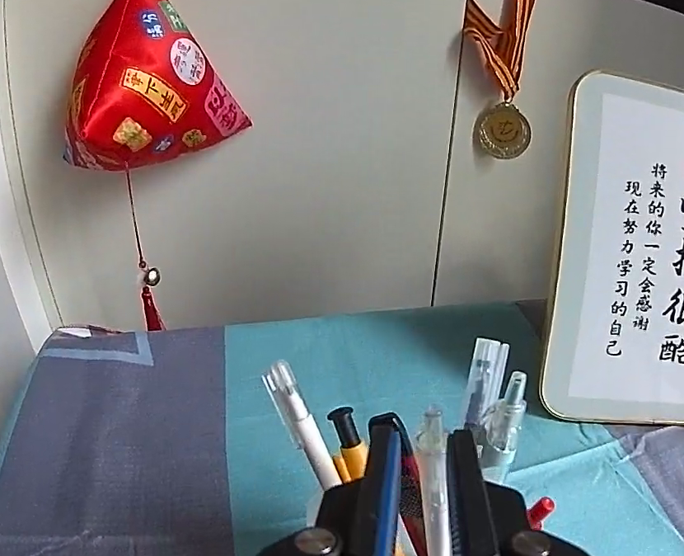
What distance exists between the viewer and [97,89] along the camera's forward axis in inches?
13.90

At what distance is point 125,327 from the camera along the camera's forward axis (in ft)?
2.113

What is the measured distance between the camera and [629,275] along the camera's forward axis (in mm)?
295

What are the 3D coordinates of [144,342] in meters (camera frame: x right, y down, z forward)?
(-0.162, 0.049, 0.388)

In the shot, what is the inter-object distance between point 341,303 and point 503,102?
0.324 metres

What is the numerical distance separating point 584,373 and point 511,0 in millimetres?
417

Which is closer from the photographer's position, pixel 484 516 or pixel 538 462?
pixel 484 516

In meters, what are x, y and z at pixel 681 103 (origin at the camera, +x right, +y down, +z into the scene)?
(0.227, -0.128, 0.277)

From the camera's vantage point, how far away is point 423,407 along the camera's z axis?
330 millimetres

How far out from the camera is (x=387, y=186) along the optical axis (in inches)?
23.10

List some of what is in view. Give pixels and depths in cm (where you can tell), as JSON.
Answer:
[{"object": "black cap", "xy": [343, 425], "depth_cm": 17.0}, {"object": "white pen", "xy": [435, 487]}]

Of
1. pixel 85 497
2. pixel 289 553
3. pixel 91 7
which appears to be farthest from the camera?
pixel 91 7

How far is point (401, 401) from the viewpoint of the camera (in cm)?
33.6

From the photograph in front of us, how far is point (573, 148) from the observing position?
294mm

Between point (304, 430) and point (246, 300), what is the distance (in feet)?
1.613

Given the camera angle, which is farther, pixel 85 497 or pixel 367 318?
pixel 367 318

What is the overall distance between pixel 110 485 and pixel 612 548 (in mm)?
300

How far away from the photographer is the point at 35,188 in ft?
1.734
